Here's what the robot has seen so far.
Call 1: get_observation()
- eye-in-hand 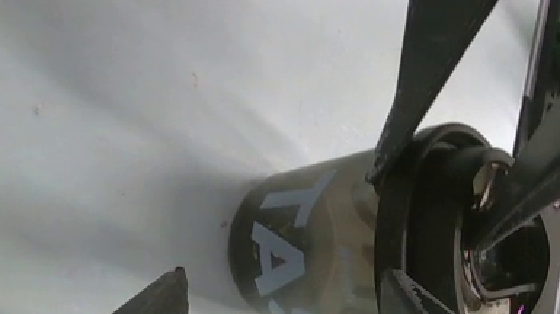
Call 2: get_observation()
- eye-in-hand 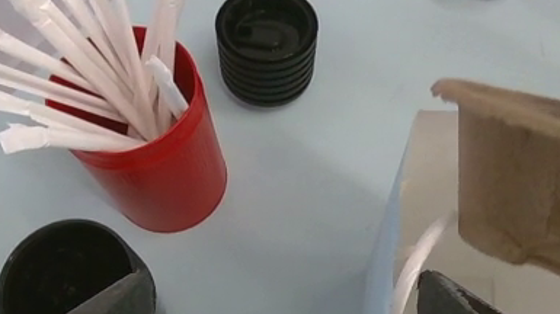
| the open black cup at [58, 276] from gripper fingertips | 0.30 metres |
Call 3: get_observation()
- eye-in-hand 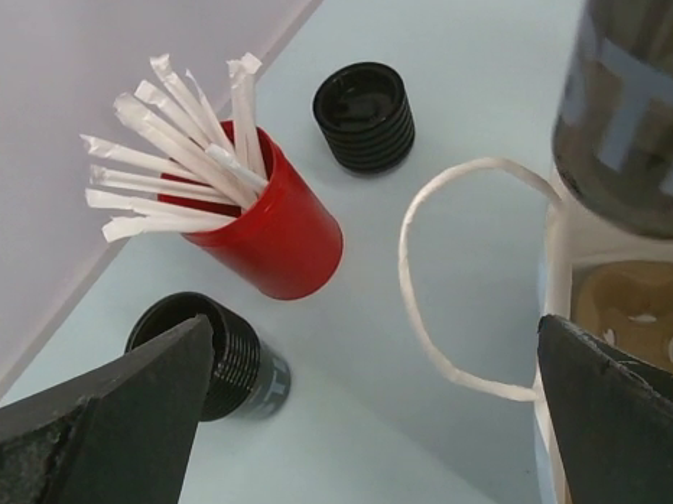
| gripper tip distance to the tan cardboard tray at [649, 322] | 0.37 metres |
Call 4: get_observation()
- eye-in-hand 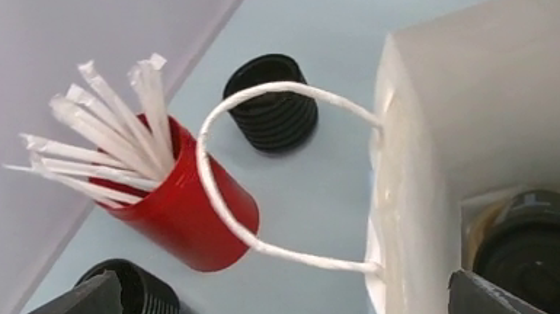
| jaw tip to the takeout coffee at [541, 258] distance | 0.28 metres |
